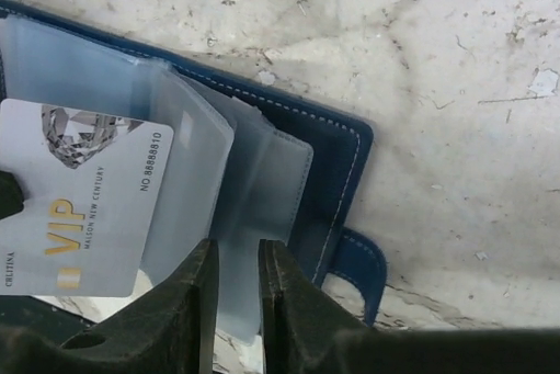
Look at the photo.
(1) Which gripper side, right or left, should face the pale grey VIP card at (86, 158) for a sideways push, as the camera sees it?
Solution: left
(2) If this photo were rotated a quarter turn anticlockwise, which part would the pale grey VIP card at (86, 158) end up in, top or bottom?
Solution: bottom
